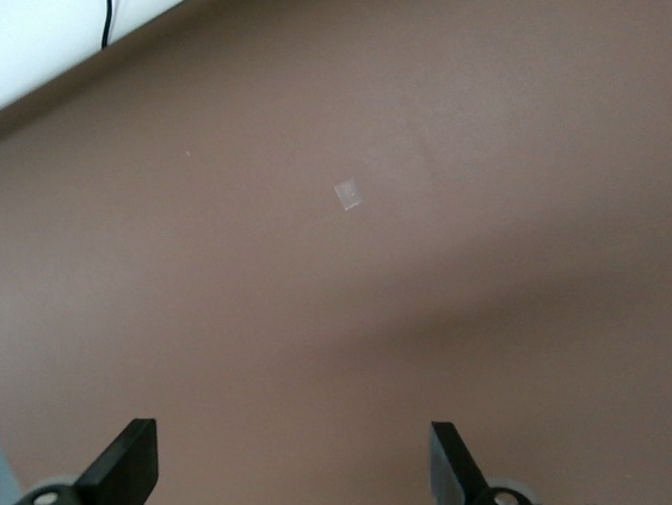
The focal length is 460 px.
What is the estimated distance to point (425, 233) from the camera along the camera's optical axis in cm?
51.6

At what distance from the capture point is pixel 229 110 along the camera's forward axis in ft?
1.80

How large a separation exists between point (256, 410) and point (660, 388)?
1.515 feet

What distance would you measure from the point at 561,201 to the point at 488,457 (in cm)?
30.2

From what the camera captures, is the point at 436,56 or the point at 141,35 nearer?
the point at 436,56

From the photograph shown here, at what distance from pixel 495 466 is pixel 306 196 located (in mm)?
384

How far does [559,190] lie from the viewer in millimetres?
479

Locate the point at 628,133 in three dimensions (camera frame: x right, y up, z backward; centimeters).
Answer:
(28.6, 11.7, -45.7)

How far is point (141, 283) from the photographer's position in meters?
0.61

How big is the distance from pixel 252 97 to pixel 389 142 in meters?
0.17

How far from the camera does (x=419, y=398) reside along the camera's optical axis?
1.793 feet

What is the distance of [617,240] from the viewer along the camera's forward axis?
47.3cm

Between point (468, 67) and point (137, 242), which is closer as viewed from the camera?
point (468, 67)

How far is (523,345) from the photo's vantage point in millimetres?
510

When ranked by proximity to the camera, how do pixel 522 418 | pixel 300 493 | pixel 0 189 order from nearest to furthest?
pixel 522 418, pixel 300 493, pixel 0 189

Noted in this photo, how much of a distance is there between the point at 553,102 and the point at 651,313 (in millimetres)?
237

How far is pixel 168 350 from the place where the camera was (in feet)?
2.03

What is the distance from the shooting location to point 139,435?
134 mm

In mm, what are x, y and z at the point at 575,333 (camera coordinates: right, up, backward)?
(255, -86, -496)

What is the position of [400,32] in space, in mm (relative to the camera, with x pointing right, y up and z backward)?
(68, 233, -492)

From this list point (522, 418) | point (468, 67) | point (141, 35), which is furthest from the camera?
point (141, 35)

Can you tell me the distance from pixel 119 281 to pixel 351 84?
398 millimetres

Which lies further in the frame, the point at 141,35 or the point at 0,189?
the point at 0,189
